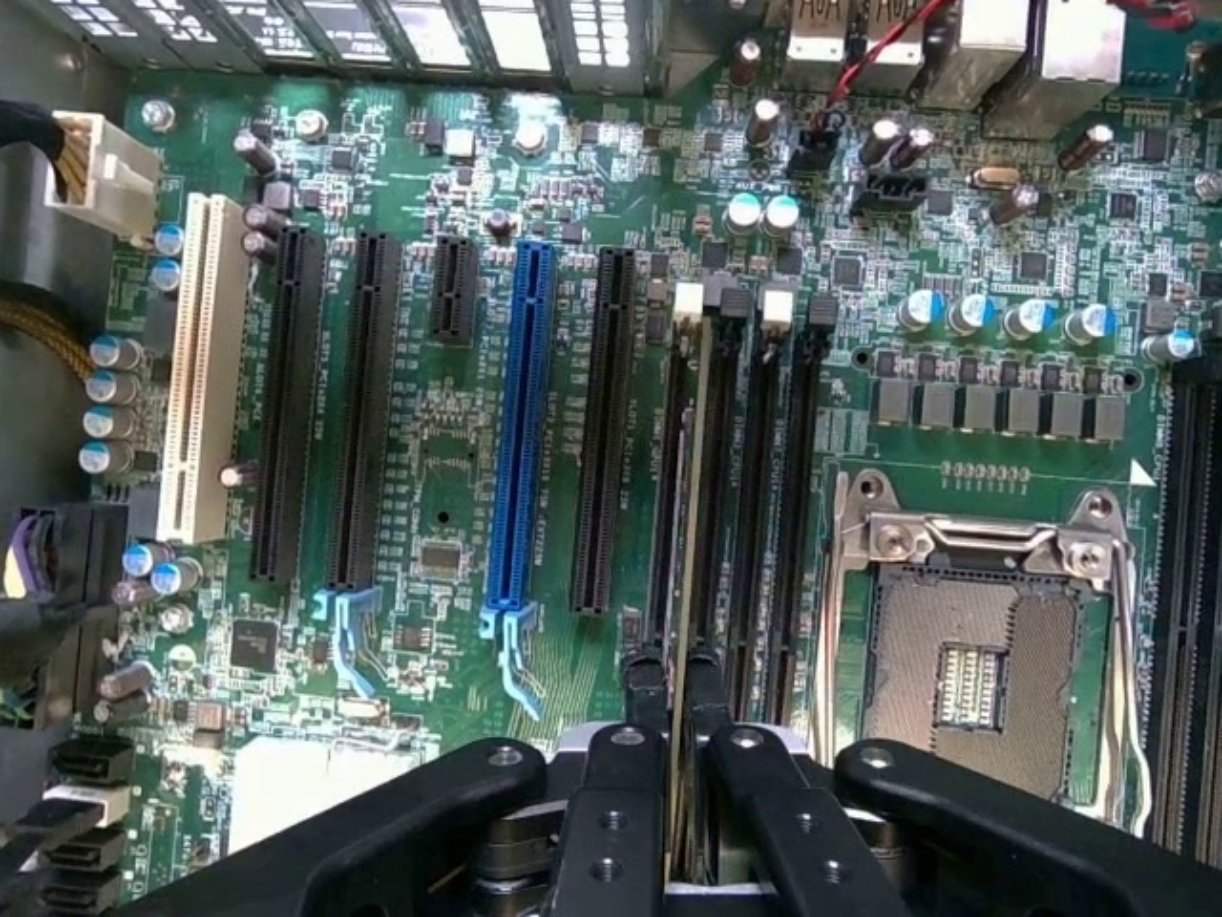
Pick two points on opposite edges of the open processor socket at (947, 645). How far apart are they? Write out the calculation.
True size ≈ 7.7 cm
Opposite edges: (817, 636), (1133, 660)
Size in pixels = √((1133 - 817)² + (660 - 636)²) = 317 px
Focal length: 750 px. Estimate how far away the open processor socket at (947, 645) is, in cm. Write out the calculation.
Depth = focal length × true size / size in pixels = 750 × 7.7 / 317 = 18.2 cm
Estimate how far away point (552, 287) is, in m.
0.191
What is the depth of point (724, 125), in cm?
19.2
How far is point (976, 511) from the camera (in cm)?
18.7
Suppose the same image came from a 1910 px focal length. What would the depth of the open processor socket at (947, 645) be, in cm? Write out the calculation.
Depth = focal length × true size / size in pixels = 1910 × 7.7 / 317 = 46.4 cm
